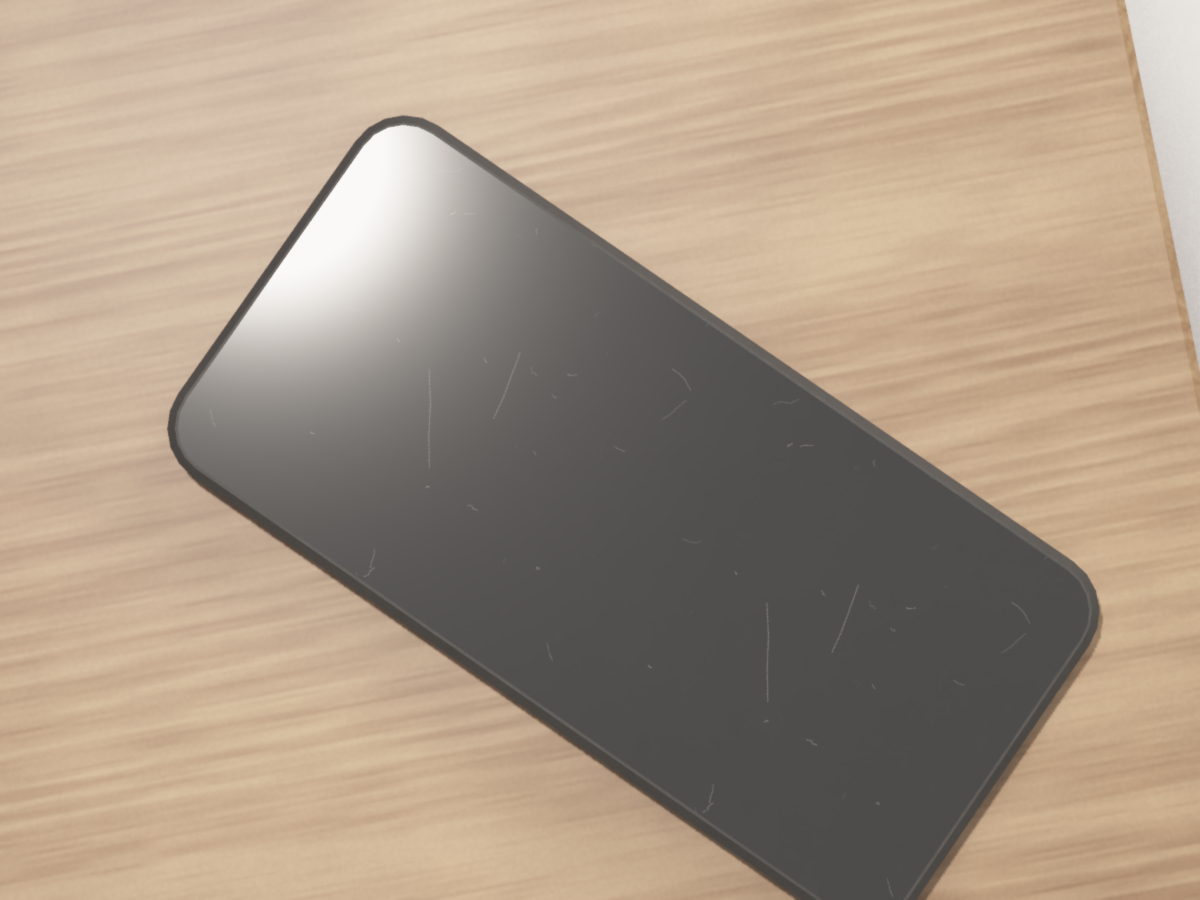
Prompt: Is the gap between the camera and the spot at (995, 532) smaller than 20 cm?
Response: No.

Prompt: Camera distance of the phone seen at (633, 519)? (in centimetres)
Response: 52.9 cm.

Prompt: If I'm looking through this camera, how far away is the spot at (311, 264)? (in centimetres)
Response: 53.2 cm.

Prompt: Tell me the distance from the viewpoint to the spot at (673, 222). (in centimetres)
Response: 54.1 cm.

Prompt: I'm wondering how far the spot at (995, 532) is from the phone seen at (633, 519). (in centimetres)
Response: 6.1 cm.

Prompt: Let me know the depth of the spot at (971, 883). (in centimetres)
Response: 53.3 cm.

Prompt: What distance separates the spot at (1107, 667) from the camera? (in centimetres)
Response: 53.6 cm.

